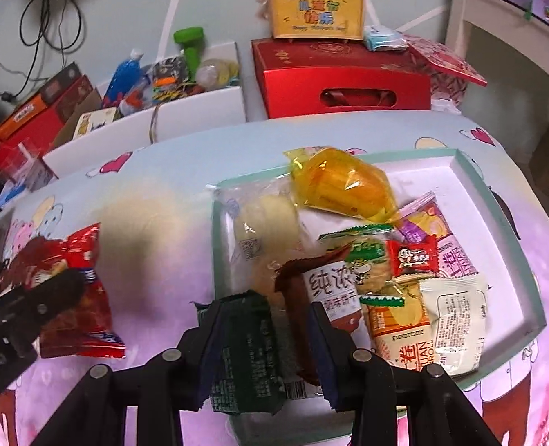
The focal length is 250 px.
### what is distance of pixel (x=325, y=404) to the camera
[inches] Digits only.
5.8

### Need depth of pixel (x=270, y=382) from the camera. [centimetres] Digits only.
12.2

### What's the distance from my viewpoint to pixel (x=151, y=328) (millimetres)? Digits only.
188

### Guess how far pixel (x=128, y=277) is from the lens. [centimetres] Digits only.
21.7

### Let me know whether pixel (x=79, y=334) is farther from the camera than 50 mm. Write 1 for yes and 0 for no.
1

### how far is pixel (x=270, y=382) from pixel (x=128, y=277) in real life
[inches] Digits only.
7.0

